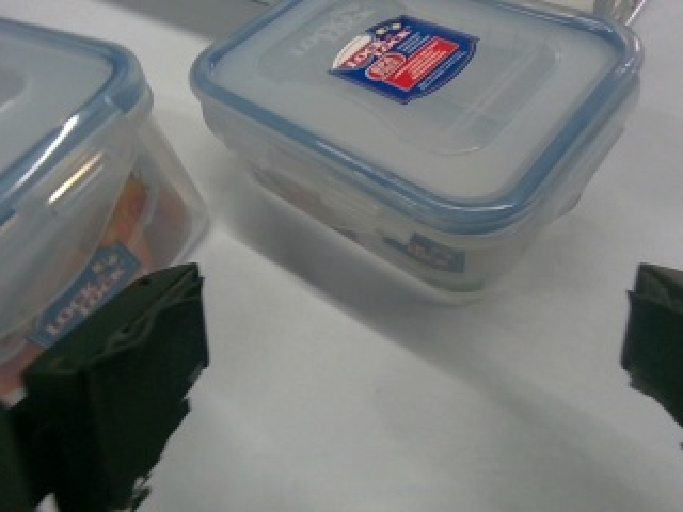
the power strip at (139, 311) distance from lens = Power strip not found
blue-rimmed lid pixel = (423, 137)
